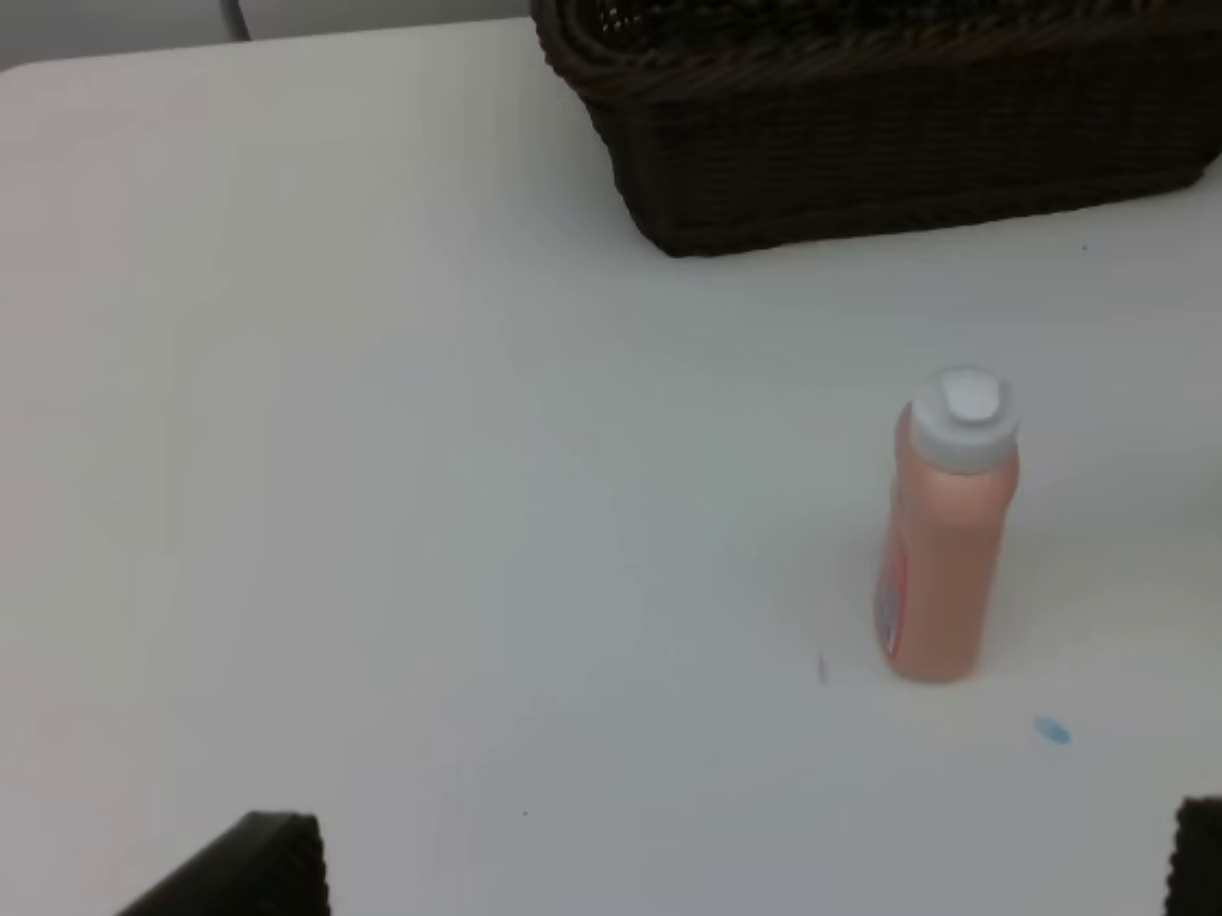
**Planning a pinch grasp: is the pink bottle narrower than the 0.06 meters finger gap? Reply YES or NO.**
YES.

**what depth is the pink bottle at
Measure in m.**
Approx. 0.358 meters.

